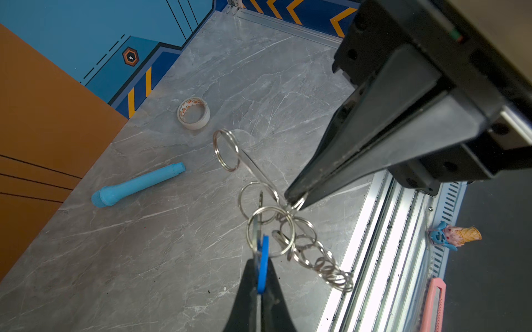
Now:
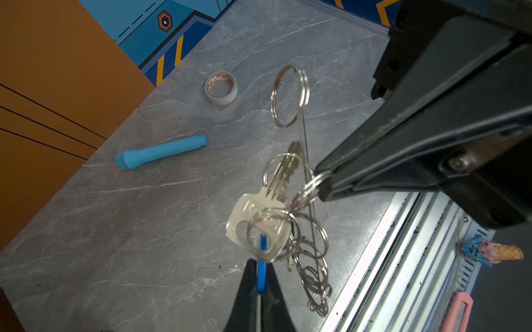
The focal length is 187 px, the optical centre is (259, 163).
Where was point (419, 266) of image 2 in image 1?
[395, 259]
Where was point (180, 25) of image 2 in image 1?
[146, 58]
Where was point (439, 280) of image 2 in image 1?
[415, 270]
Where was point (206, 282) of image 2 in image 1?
[197, 310]
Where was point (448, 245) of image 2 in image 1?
[418, 235]
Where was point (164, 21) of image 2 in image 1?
[129, 57]
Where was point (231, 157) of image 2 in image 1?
[209, 180]
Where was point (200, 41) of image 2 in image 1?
[169, 69]
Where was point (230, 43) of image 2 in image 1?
[199, 68]
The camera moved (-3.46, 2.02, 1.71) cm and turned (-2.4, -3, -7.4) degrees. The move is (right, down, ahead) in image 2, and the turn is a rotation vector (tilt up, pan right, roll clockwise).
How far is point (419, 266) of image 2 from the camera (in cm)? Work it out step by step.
Match in image 1: (395, 259)
Lens distortion: small, but non-square pixels can throw off triangulation
Depth by eye: about 37.6 cm
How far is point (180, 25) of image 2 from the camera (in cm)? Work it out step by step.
Match in image 1: (146, 58)
Lens distortion: small, but non-square pixels can throw off triangulation
Depth by eye: about 55.1 cm
